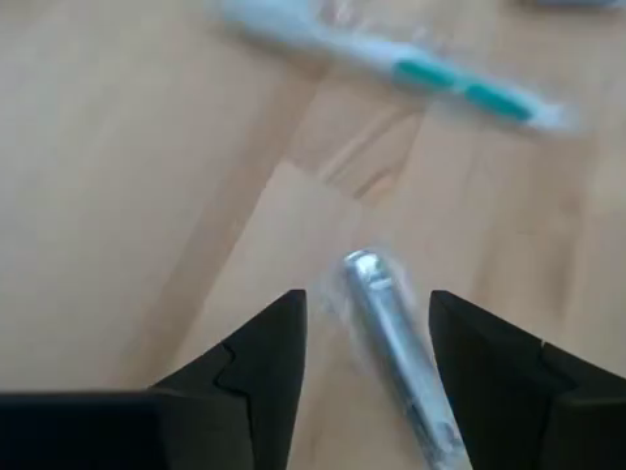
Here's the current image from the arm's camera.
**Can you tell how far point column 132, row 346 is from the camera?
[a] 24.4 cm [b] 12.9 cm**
b

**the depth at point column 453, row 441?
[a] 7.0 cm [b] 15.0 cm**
b

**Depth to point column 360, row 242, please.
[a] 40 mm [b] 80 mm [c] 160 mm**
c

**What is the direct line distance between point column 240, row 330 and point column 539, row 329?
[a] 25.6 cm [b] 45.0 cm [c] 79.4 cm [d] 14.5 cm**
d

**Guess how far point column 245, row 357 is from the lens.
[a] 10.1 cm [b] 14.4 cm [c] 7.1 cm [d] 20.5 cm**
c

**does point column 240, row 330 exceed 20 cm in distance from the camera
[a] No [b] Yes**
a

